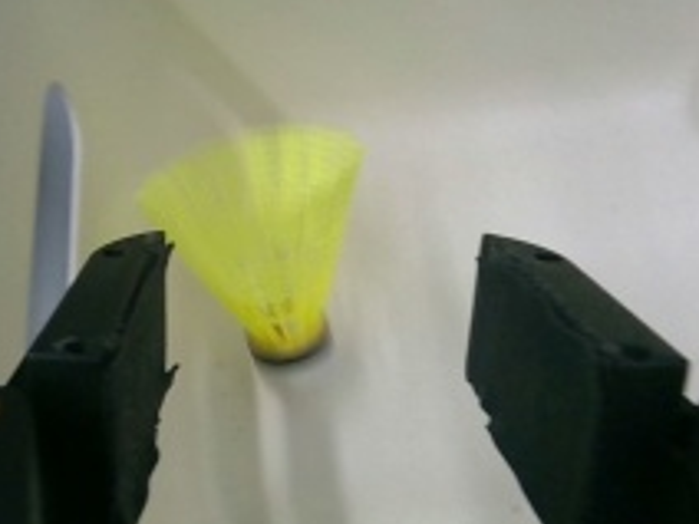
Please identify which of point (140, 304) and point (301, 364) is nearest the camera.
Point (140, 304).
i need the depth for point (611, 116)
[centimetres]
Approximately 28.8 centimeters.
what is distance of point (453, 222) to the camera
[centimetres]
Approximately 27.2 centimeters.
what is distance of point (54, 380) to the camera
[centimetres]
Approximately 6.8 centimeters.
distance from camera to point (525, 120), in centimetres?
Approximately 28.7 centimeters.
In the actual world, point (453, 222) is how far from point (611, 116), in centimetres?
Approximately 7.6 centimeters.
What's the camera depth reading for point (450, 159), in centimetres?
Approximately 28.2 centimeters.
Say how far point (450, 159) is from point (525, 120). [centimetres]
Approximately 3.4 centimeters.
